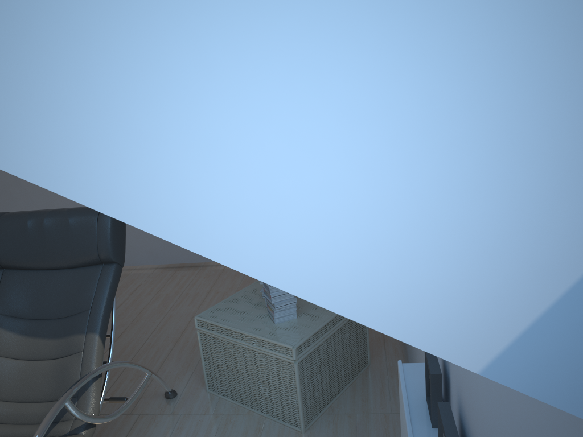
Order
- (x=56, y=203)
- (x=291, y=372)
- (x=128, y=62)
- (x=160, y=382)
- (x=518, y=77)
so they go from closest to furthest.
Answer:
(x=518, y=77)
(x=128, y=62)
(x=291, y=372)
(x=160, y=382)
(x=56, y=203)

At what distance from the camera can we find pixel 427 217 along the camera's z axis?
15.0 inches

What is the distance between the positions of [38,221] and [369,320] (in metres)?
2.56

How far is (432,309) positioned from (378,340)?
3183 millimetres

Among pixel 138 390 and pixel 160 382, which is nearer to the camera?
pixel 138 390

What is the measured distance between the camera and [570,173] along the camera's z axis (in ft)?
1.18

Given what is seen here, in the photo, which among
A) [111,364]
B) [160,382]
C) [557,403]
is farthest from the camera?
[160,382]

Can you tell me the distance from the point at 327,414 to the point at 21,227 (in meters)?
1.90

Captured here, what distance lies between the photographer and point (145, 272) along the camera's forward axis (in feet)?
16.9

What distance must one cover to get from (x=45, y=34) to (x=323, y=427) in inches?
104

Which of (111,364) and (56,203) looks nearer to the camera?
(111,364)

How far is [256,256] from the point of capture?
41 centimetres

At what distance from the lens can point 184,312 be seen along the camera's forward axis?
4185 millimetres

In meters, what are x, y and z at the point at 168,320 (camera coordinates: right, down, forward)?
(-0.99, 0.82, 4.07)

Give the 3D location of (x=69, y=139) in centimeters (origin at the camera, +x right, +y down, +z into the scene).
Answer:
(-17, -6, 40)

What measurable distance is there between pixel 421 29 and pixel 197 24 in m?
0.16

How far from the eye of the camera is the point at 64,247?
2.57 metres

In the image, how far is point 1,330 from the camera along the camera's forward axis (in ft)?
8.19

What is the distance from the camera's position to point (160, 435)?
274cm

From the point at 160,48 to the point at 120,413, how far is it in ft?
7.96

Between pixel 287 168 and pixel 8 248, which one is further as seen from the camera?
pixel 8 248

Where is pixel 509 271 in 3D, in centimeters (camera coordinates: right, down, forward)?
(17, 4, 39)

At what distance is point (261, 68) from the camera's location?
365 mm
